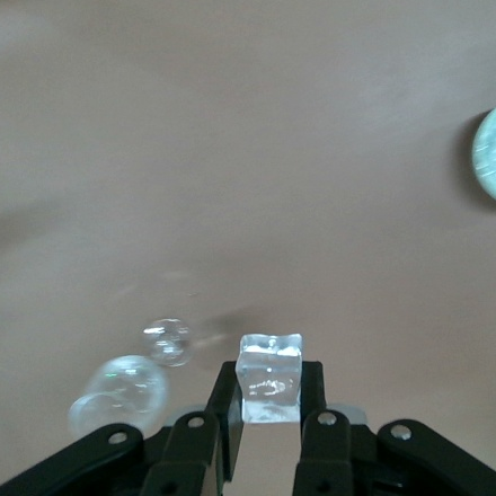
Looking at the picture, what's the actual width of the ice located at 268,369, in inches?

The ice located at 268,369 is approximately 0.8in in width.

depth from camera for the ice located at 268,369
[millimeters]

Measured from the camera, the ice located at 268,369 is 147mm away.

